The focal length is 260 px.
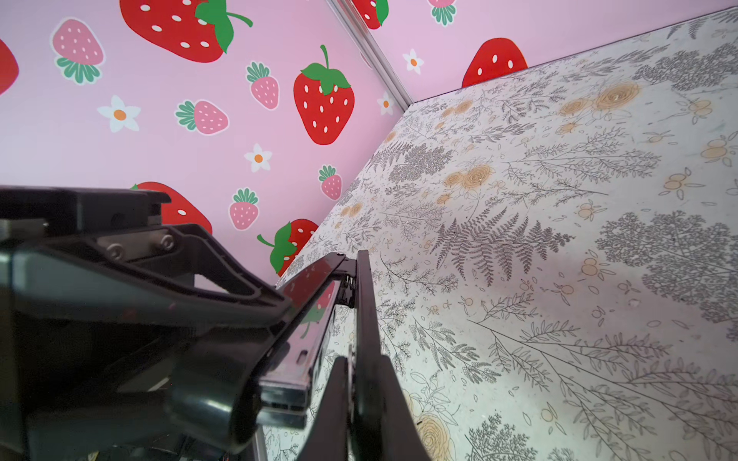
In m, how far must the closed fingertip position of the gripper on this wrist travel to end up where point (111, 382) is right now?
0.099

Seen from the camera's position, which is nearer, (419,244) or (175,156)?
(419,244)

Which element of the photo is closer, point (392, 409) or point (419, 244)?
point (392, 409)

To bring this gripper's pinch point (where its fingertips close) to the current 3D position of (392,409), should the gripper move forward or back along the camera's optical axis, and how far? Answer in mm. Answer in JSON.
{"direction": "back", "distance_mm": 26}

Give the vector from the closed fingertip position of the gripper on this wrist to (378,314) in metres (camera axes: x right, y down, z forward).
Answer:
(0.019, 0.067, 0.265)

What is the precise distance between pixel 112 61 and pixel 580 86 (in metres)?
0.793

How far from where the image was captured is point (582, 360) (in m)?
0.194

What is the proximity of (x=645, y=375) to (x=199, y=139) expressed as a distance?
28.91 inches

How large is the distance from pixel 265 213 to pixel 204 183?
5.84 inches

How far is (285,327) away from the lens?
101 mm

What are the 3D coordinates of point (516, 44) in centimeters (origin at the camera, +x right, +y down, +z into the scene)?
(28.1, -31.2, 47.9)

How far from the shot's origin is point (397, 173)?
563 millimetres

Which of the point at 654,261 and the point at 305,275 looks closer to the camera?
the point at 305,275

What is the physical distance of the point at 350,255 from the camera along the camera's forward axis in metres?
0.498

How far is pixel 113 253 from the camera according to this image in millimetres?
99

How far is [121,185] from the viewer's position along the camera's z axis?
52.3 centimetres

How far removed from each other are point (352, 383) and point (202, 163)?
64.4 cm

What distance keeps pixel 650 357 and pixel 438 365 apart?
0.511 feet

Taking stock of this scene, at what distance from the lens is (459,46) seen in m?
0.556

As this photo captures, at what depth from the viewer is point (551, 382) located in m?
0.199

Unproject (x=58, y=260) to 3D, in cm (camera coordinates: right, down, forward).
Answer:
(-9.5, 1.1, 8.0)

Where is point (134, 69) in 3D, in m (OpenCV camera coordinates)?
(-0.450, -0.282, 0.503)

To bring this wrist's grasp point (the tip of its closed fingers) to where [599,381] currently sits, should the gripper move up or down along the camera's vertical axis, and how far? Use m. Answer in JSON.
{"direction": "down", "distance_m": 0.054}

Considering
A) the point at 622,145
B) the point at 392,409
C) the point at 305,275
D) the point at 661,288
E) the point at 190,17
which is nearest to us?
the point at 392,409

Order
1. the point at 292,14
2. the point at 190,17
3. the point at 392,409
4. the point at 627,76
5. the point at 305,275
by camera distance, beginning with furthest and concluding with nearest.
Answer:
the point at 292,14 → the point at 190,17 → the point at 627,76 → the point at 305,275 → the point at 392,409

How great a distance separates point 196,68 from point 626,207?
2.414 ft

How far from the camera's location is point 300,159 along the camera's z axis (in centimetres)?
68.6
